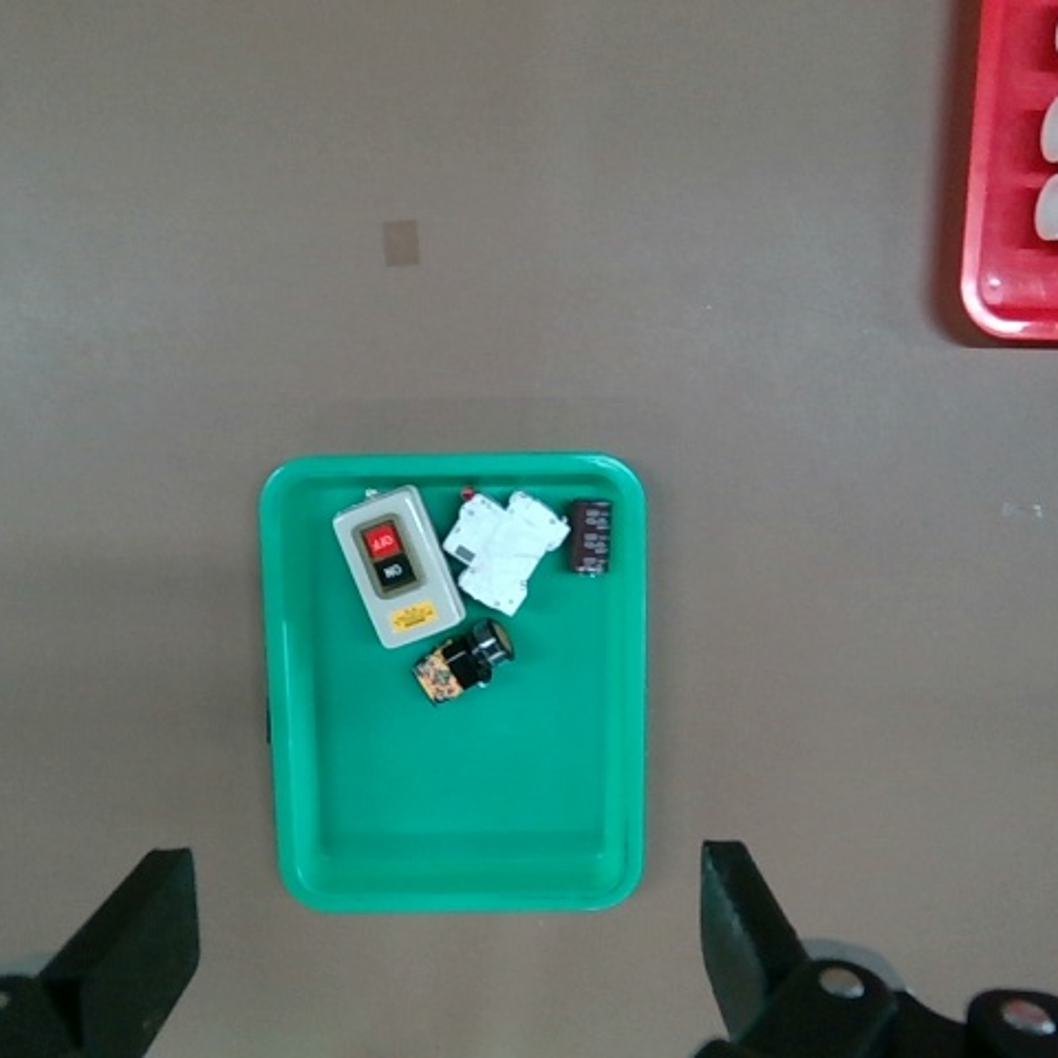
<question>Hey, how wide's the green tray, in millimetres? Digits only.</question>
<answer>264</answer>
